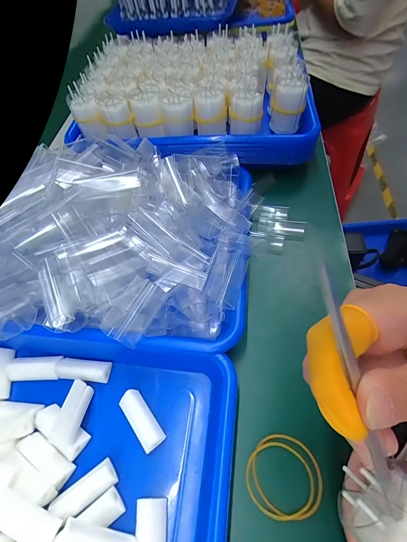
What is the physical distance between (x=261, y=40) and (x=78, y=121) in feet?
0.983

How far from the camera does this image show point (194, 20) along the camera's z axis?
0.532m

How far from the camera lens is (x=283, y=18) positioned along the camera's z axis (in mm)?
628

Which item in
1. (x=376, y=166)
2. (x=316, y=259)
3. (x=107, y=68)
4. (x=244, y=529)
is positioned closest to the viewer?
(x=244, y=529)

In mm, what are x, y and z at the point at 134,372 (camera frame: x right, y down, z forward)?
(-62, 92, 258)

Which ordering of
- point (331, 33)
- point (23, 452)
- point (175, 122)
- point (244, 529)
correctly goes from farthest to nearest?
point (331, 33) → point (175, 122) → point (23, 452) → point (244, 529)

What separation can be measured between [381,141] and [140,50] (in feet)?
4.804

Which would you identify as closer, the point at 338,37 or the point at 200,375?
the point at 200,375

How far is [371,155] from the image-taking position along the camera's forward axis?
1567 millimetres

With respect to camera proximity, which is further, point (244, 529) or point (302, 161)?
point (302, 161)

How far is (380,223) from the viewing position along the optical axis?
2.078ft

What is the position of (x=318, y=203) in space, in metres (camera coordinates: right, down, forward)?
(0.150, -0.088, 0.370)

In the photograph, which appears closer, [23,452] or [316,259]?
[23,452]

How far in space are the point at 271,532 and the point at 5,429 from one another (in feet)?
0.686

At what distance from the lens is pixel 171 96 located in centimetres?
34.3

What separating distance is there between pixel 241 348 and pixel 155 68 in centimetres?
39.4

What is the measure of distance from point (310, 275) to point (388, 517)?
21.4 cm

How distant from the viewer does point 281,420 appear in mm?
235

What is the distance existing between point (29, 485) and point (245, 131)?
40.3 centimetres

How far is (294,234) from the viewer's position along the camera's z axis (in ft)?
1.093

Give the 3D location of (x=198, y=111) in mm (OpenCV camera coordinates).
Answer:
(-6, -203, 360)

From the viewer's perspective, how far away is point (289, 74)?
35.5 cm

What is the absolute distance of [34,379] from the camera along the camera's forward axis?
0.257 meters
